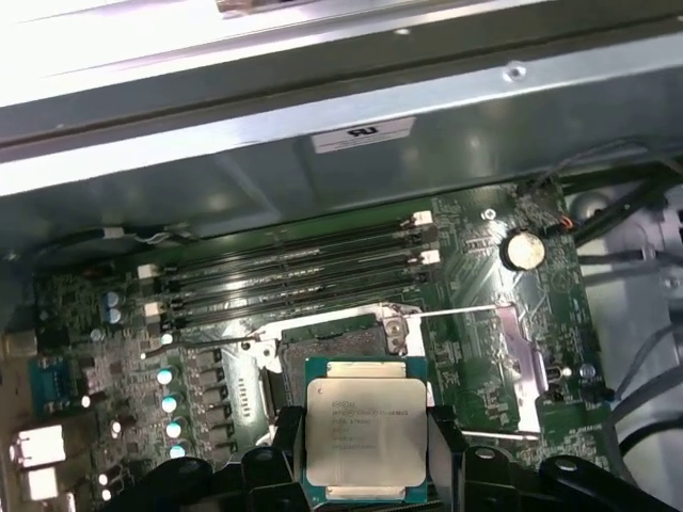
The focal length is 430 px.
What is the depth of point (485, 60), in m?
0.09
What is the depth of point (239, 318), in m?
0.23
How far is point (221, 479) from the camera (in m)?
0.11
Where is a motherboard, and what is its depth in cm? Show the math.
Position in the image: (181, 344)
Opposite edges: (31, 363), (591, 322)
Apparent size = sqrt((591 - 31)^2 + (363 - 322)^2) = 561 px
Actual size: about 30.6 cm
Distance = focal length * actual size / apparent size = 430 * 30.6 / 561 = 23.5 cm
